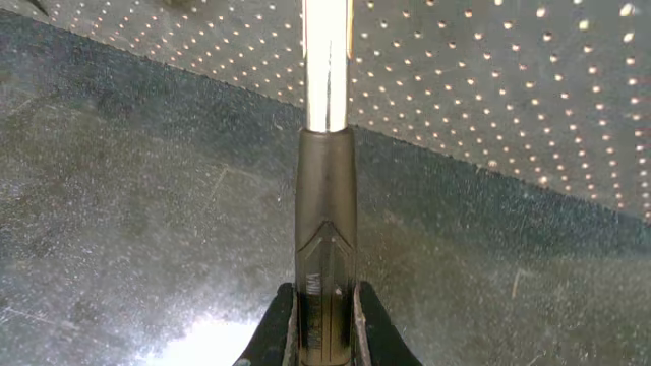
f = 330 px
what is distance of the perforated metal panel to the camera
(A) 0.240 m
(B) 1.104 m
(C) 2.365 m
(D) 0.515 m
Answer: A
